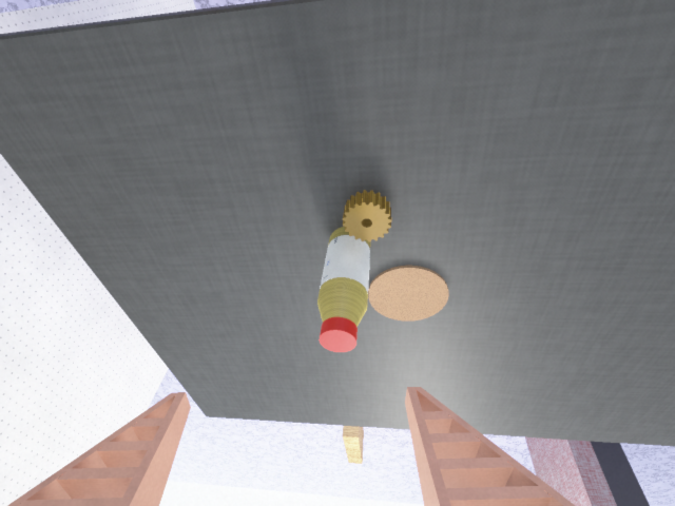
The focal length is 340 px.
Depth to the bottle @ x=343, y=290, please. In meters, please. approximately 0.289 m
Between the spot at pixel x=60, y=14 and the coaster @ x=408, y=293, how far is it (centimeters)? approximately 71.6 cm
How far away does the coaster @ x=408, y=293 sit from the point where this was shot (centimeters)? approximately 40.7 cm
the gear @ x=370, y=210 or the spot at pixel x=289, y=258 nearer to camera the gear @ x=370, y=210
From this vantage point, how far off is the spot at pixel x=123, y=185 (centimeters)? approximately 35.2 cm
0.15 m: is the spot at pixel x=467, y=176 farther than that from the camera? yes
